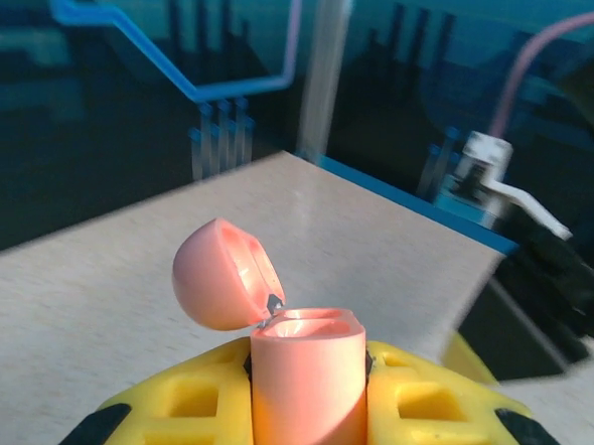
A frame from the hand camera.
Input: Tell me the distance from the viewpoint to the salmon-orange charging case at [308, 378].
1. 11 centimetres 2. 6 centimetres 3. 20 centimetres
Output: 2
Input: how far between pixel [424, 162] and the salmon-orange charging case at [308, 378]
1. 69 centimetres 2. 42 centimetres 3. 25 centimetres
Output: 1
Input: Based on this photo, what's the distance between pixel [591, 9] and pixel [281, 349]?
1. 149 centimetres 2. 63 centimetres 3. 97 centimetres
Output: 2
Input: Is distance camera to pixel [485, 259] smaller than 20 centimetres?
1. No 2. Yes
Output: 1
